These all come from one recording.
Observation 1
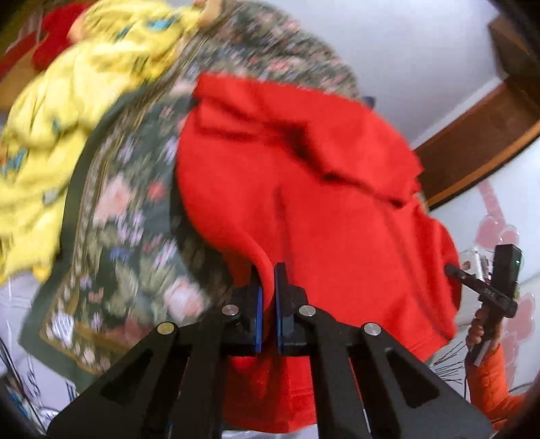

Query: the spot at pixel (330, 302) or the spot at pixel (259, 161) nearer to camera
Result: the spot at pixel (330, 302)
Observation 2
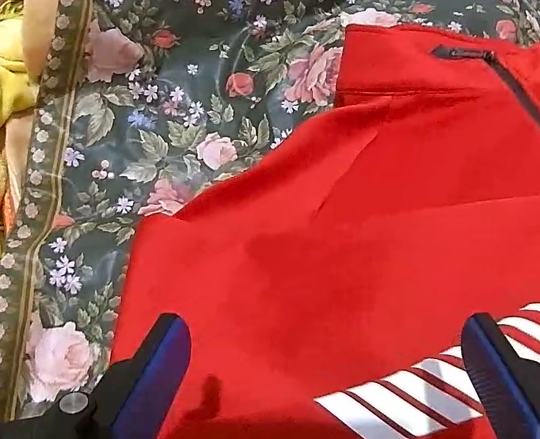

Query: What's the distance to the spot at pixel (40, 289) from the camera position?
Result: 9.7 in
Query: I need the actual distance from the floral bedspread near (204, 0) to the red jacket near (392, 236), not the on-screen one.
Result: 10.4 in
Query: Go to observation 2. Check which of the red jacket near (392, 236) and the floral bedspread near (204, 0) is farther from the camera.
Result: the floral bedspread
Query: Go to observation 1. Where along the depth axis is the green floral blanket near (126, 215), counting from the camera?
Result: 6.8 in
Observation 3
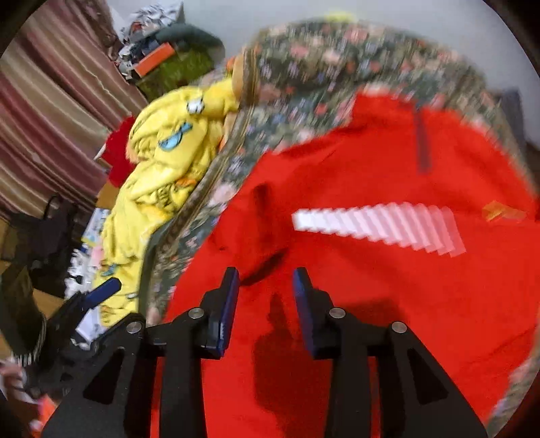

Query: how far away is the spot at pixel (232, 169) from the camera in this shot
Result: 15.5 in
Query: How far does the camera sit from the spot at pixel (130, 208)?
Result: 14.1 in
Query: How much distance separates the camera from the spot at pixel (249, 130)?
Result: 16.8 in
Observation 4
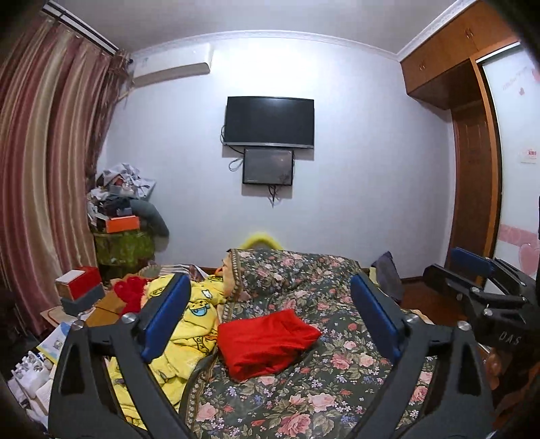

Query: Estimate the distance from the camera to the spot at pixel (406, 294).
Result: 63.1 in
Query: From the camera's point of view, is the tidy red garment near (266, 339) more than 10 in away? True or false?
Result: true
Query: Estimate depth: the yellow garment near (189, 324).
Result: 20.3 in
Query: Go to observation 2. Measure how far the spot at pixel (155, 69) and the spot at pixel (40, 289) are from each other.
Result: 8.1 in
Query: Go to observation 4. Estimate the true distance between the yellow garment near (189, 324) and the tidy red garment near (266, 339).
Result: 9.3 in
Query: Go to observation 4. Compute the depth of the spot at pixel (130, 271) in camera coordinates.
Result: 51.8 in
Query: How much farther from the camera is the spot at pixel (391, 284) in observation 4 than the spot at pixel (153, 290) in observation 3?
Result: 47.3 in
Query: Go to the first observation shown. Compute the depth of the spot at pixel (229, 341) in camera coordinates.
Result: 2.6 in
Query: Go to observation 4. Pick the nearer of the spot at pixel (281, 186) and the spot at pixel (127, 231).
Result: the spot at pixel (127, 231)
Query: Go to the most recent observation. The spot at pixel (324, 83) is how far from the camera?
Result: 59.8 in
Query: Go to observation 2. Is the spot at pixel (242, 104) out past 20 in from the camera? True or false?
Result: false
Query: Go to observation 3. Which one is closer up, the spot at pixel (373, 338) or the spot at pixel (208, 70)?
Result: the spot at pixel (373, 338)
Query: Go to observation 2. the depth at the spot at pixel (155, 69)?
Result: 13.3 in
